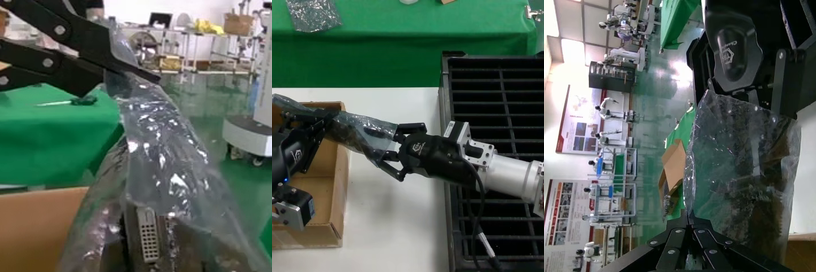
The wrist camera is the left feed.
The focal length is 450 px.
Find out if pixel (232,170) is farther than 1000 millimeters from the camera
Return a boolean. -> true
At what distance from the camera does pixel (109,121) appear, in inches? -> about 55.8 inches
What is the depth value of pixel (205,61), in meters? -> about 5.660 meters
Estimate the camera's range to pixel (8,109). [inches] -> about 53.9 inches
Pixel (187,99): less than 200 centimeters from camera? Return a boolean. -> false
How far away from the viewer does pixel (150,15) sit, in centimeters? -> about 544.1 centimeters
